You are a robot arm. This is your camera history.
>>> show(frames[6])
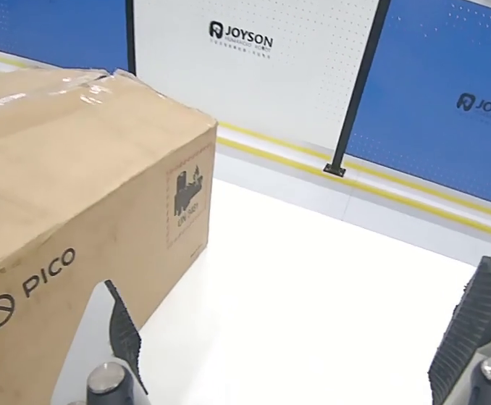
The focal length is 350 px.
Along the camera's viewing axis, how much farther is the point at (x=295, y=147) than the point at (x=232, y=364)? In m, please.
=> From the camera, the point at (x=295, y=147) is more distant than the point at (x=232, y=364) by 2.11 meters.
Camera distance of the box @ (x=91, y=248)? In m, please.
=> The camera depth at the box @ (x=91, y=248) is 0.26 meters.
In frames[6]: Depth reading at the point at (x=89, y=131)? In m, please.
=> The point at (x=89, y=131) sits 0.32 meters from the camera.
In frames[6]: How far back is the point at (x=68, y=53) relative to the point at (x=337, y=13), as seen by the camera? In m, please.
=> The distance from the camera to the point at (x=68, y=53) minus the distance to the point at (x=337, y=13) comes out to 0.87 meters.
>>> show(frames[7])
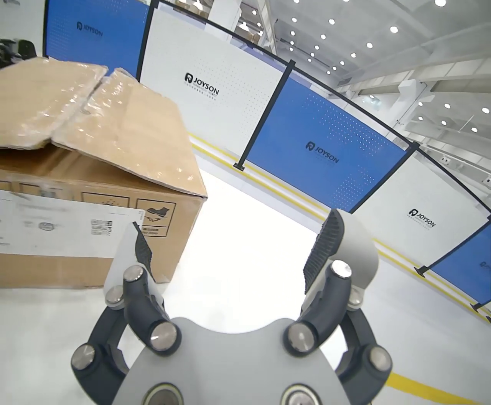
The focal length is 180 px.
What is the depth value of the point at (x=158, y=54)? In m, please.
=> Along the camera's viewing axis, the point at (x=158, y=54) is 1.90 meters out.
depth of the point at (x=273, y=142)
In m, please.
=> The estimated depth of the point at (x=273, y=142) from the camera is 2.12 meters.
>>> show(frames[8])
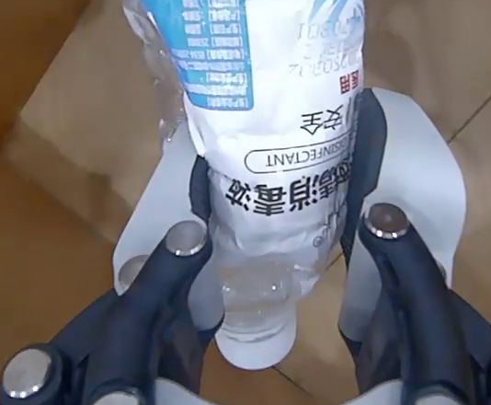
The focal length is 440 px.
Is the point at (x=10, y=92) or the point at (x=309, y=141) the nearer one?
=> In this photo, of the point at (x=10, y=92) and the point at (x=309, y=141), the one closer to the camera is the point at (x=309, y=141).
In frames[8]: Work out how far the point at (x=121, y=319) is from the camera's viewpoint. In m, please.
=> The camera is separated from the point at (x=121, y=319) by 0.08 meters.
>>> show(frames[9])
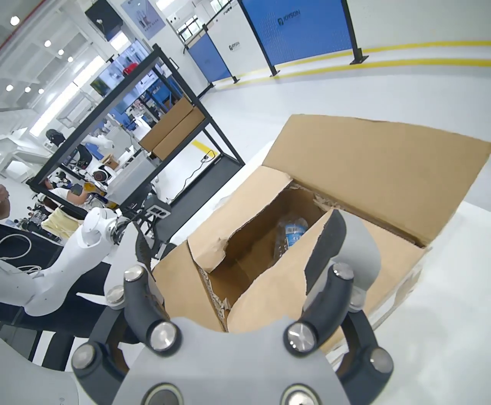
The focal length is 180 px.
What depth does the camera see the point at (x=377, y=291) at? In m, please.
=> Relative to the camera, the point at (x=377, y=291) sits at a depth of 0.18 meters.
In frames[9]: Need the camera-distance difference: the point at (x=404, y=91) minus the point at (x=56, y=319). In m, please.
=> Along the optical axis, the point at (x=404, y=91) is offset behind the point at (x=56, y=319) by 0.66 meters.
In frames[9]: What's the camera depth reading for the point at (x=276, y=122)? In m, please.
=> The depth of the point at (x=276, y=122) is 1.93 meters.
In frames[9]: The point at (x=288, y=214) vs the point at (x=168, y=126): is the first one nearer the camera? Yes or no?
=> yes
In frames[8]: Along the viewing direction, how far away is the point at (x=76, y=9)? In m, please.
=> The camera depth at the point at (x=76, y=9) is 0.20 meters.
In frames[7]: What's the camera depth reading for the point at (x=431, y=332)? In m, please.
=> Measured from the camera, the point at (x=431, y=332) is 1.46 meters away.
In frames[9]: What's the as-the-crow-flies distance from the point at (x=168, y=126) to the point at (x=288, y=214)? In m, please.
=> In the real scene, the point at (x=168, y=126) and the point at (x=288, y=214) are separated by 0.70 meters, point to point.
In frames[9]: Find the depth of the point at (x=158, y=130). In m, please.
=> From the lens, the point at (x=158, y=130) is about 0.82 meters away.
